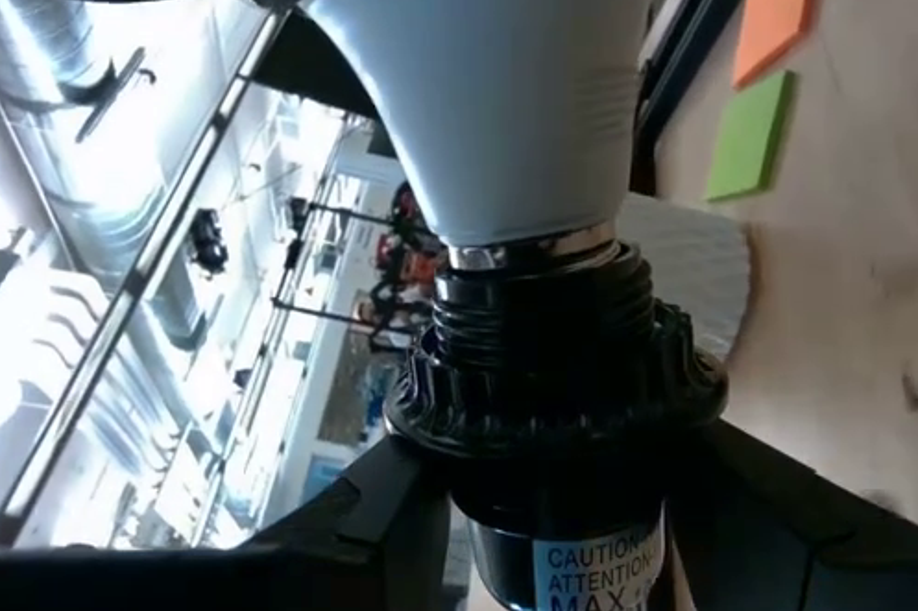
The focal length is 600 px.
Tell me the horizontal and vertical moves to align the end effector with the white caution label at pixel 595,575. Use inches.

Right: 0.1 in; down: 0.3 in.

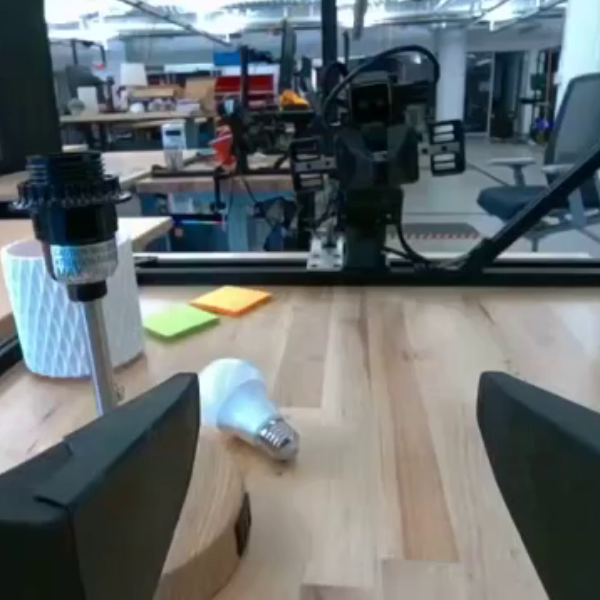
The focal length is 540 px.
Tell me the horizontal and vertical moves to align the end effector with the wooden disc at pixel 210,542.
[a] right: 2.2 in; up: 6.1 in [b] left: 2.2 in; up: 6.1 in [c] left: 2.2 in; down: 6.1 in [d] right: 2.2 in; down: 6.1 in

c

